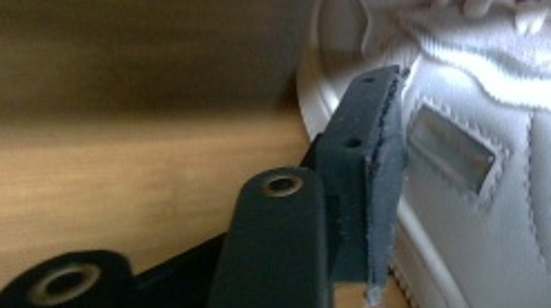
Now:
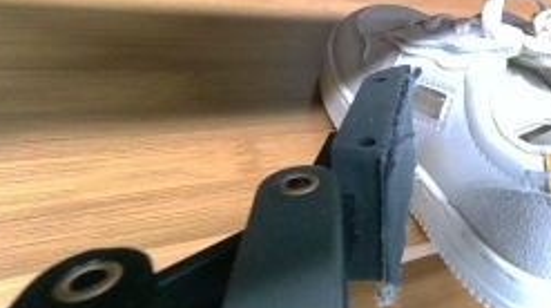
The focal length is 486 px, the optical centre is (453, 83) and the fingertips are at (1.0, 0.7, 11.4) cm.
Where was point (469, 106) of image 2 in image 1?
[536, 182]
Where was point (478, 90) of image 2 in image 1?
out of view
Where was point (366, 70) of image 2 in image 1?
[362, 66]
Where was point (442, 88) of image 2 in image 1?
[488, 137]
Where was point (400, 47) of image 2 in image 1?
[420, 42]
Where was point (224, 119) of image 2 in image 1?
[139, 125]
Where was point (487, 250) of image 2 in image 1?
out of view
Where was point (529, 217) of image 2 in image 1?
out of view
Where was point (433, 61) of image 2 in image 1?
[474, 80]
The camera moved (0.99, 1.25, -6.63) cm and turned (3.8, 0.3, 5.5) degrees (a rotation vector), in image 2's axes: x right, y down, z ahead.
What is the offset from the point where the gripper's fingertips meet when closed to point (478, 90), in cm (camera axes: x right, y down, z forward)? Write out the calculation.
In image 1: out of view, so can't triangulate
Estimated depth ≈ 15.6 cm
Right of the camera = (x - centre x) × depth / focal length = (478 - 453) × 15.6 / 486 = 0.8 cm
Down from the camera = (y - centre y) × depth / focal length = (90 - 83) × 15.6 / 486 = 0.2 cm
From the fingertips = (right, down, depth) - fingertips = (0.8, 0.2, 15.6) - (1.0, 0.7, 11.4) = (-0.2, -0.5, 4.2) cm
Between the fingers? no
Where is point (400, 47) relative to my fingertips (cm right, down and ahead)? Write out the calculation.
In image 1: (420, 42)
Lens distortion: small
Corrected for the turn = (420, 42) rotated by (-3.8, -0.3, -5.5) degrees = (415, 78)
Parallax in y = 78 - 47 = 31 px
Pixels from centre = 78 - 83 = -5 px
Depth = (focal length × move down - pixels from centre × move ahead) / parallax = (486 × 1.25 - (-5) × (-6.63)) / 31 = (607.5 - 33.15) / 31 = 574.35 / 31 = 18.5 cm
Right of the camera = (x - centre x) × depth / focal length = (400 - 453) × 18.5 / 486 = -2.0 cm
Down from the camera = (y - centre y) × depth / focal length = (47 - 83) × 18.5 / 486 = -1.4 cm
From the fingertips = (right, down, depth) - fingertips = (-2.0, -1.4, 18.5) - (1.0, 0.7, 11.4) = (-3.0, -2.1, 7.1) cm
Between the fingers? no
